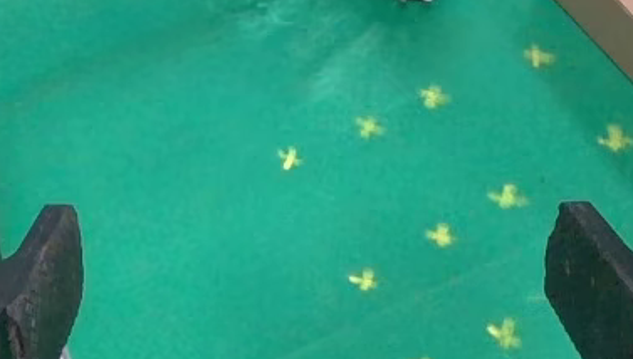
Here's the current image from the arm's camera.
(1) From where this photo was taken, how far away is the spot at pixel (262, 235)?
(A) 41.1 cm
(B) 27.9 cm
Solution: A
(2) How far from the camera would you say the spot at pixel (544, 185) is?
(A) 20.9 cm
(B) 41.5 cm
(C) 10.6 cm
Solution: B
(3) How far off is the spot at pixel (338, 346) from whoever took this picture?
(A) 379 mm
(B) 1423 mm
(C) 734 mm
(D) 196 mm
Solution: A
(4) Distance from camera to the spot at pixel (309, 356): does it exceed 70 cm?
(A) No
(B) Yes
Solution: A
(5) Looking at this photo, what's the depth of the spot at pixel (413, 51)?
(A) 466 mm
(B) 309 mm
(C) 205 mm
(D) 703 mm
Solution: A
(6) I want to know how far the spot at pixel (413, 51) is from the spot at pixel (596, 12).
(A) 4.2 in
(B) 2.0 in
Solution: A
